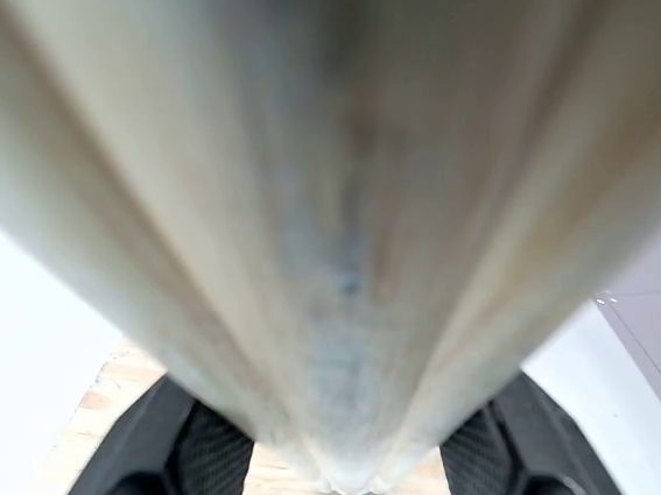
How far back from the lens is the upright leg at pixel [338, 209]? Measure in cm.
4.5

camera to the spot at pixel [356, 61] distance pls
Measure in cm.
4.1

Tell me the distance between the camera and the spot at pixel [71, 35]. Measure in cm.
4.3

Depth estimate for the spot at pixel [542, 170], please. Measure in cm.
4.4

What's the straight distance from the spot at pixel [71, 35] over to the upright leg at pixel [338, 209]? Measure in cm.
3.6

